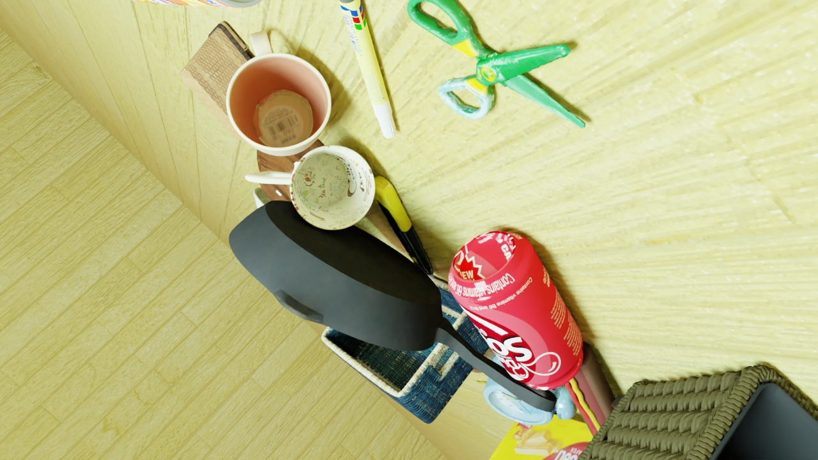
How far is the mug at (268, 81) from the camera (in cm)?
53.1
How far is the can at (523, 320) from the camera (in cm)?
49.8
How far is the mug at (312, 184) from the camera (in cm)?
59.6
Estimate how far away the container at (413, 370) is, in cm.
73.0
